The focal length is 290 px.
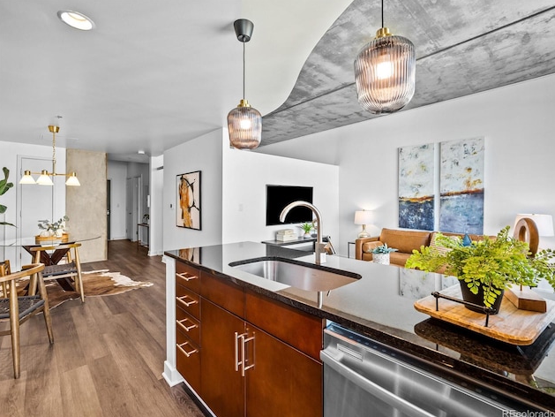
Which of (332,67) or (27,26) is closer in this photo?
(27,26)

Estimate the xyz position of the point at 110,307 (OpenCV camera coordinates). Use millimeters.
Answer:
(-2008, 1194, 3441)

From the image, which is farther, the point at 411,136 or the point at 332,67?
the point at 411,136

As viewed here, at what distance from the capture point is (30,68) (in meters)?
2.49

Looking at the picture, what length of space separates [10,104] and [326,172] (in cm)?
501

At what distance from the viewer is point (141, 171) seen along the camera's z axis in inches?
335

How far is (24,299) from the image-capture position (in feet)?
8.01

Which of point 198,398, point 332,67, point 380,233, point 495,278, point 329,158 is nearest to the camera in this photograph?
point 495,278

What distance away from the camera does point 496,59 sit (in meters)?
3.05

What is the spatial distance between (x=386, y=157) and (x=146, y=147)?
190 inches

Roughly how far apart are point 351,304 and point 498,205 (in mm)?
4270

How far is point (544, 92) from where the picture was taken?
3711 millimetres

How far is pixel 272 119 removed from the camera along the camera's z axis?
16.2 feet

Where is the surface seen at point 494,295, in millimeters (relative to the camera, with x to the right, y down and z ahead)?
(533, 213, 703)

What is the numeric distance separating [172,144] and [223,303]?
483 cm

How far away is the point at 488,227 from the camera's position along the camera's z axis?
4.20 meters

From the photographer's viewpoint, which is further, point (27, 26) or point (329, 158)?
point (329, 158)

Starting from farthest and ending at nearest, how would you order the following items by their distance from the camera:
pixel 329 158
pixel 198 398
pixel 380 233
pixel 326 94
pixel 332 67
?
pixel 329 158 > pixel 380 233 > pixel 326 94 > pixel 332 67 > pixel 198 398

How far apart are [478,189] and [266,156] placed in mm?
3302

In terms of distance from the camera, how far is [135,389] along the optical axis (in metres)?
1.96

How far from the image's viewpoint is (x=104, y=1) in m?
1.70

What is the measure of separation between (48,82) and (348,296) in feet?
11.1

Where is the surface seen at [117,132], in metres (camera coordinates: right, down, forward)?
(-2.61, -1.25, 4.68)
